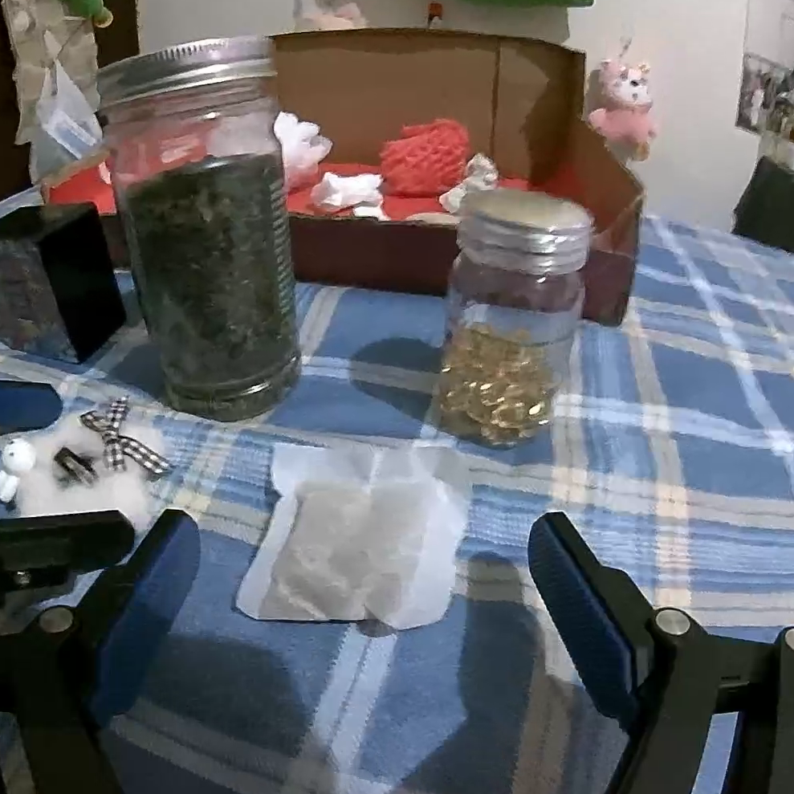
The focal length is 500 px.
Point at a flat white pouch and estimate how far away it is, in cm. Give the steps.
Pixel: (358, 541)
Endpoints: (267, 526), (461, 541)
Size in the image = sqrt((461 - 267)**2 + (541 - 526)**2) = 195 px
True size ~ 5.5 cm
Depth = focal length * true size / size in the image = 500 * 5.5 / 195 = 14.1 cm
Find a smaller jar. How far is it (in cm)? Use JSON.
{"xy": [515, 324], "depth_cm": 14.2}
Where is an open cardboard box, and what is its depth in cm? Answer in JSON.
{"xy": [527, 91], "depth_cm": 37.2}
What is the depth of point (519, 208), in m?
0.133
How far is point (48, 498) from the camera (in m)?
0.132
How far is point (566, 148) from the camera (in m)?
0.388
